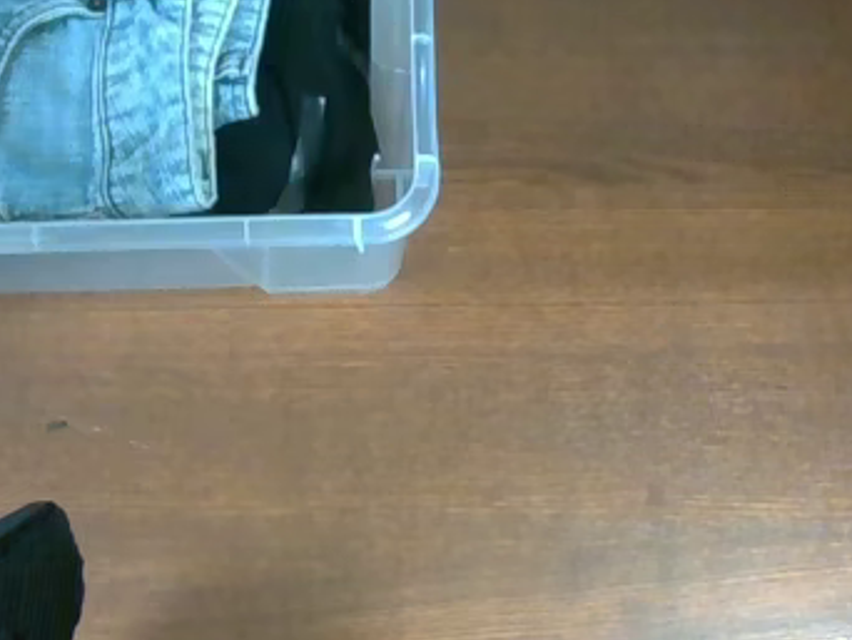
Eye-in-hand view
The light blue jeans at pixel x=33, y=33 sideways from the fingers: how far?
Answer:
That's 19.2 cm left.
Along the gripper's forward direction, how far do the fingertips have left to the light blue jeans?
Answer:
I'd say 29.2 cm.
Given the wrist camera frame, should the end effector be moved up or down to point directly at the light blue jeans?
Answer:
It's up.
